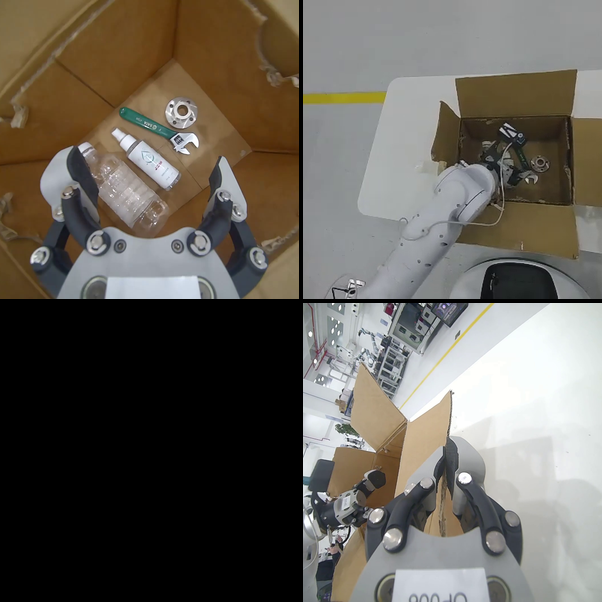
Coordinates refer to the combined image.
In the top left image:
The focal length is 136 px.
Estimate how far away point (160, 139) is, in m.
0.253
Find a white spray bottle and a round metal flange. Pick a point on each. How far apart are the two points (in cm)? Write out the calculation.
White spray bottle: pixel (160, 171), depth ≈ 22.1 cm
Round metal flange: pixel (181, 111), depth ≈ 24.6 cm
Offset across the image ≈ 11.3 cm
Depth offset = 24.6 - 22.1 = 2.5 cm
Straight-line distance = sqrt(offset across the image^2 + depth offset^2) = sqrt(11.3^2 + 2.5^2) = 11.6 cm
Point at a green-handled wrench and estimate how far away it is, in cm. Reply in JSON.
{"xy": [155, 130], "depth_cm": 24.4}
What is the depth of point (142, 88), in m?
0.252
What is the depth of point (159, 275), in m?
0.049
